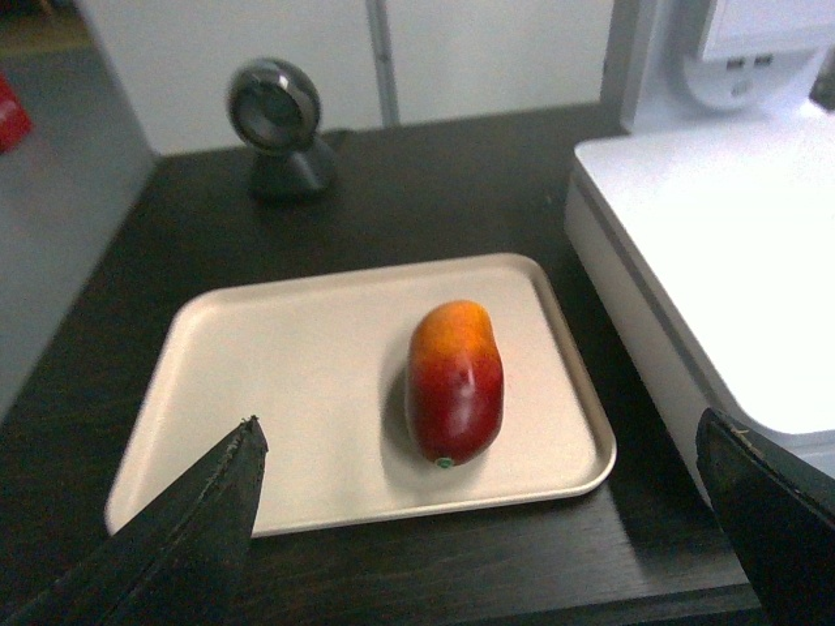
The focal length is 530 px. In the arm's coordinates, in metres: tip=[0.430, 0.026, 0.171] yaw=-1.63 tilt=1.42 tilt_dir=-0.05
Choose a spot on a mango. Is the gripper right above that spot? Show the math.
Mango: at (453, 371)
Spot straight below the gripper: below the picture
Error right in the picture ~ -0.005 m
Error up in the picture ~ 0.148 m
Picture right, in the arm's axes = (cos(yaw), sin(yaw)) = (cos(-1.63), sin(-1.63)) = (-0.059, -0.998)
Picture up, in the arm's axes = (-sin(yaw), cos(yaw)) = (0.998, -0.059)
Move = error right * picture right + error up * picture up = -0.005 * (-0.059, -0.998) + 0.148 * (0.998, -0.059) = (0.148, -0.004) m
New position = tip + move = (0.430, 0.026) + (0.148, -0.004) = (0.578, 0.022) m
Length of the move = sqrt(0.148**2 + (-0.004)**2) = 0.148 m
Lined up (within 0.02 m)? 0.148 >= 0.02, so no
